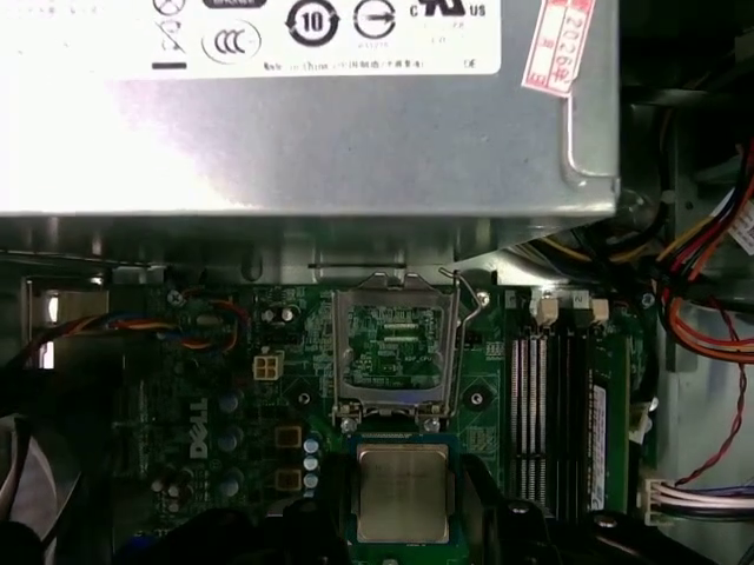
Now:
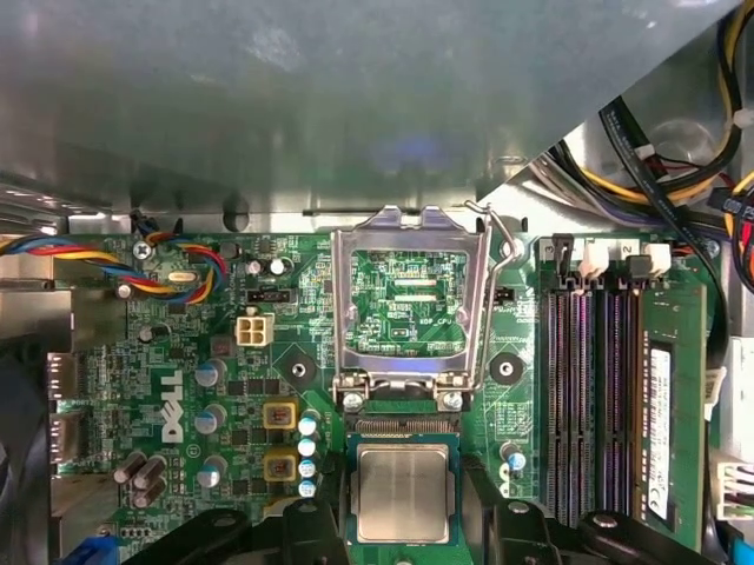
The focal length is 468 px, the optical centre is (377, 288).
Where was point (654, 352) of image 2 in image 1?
[595, 388]
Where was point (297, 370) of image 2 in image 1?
[303, 398]
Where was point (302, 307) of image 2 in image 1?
[307, 346]
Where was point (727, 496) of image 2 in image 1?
[653, 506]
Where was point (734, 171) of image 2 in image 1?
[670, 234]
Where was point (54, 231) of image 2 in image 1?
[101, 280]
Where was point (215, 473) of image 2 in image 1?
[234, 484]
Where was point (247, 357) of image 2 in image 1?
[262, 387]
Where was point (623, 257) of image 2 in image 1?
[575, 306]
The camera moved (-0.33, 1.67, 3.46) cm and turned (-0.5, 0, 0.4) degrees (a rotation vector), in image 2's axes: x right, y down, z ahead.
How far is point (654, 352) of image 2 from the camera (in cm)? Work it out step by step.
Match in image 1: (595, 388)
Lens distortion: small
Without the rotation = (595, 388) rotated by (0.5, 0, -0.4) degrees = (595, 382)
Shift in x = 595 - 654 = -59 px
Pixels from centre = 595 - 377 = 218 px
Depth = (focal length * move right - pixels from centre * move ahead) / shift = (468 * (-0.33) - 218 * 3.46) / (-59) = (-154.44 - 754.28) / (-59) = -908.72 / (-59) = 15.4 cm
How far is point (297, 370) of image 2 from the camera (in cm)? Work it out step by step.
Match in image 1: (303, 398)
Lens distortion: small
Without the rotation = (303, 398) rotated by (0.5, 0, -0.4) degrees = (304, 394)
Shift in y = 394 - 370 = 24 px
Pixels from centre = 394 - 288 = 106 px
Depth = (focal length * move down - pixels from centre * move ahead) / shift = (468 * 1.67 - 106 * 3.46) / 24 = (781.56 - 366.76) / 24 = 414.8 / 24 = 17.3 cm
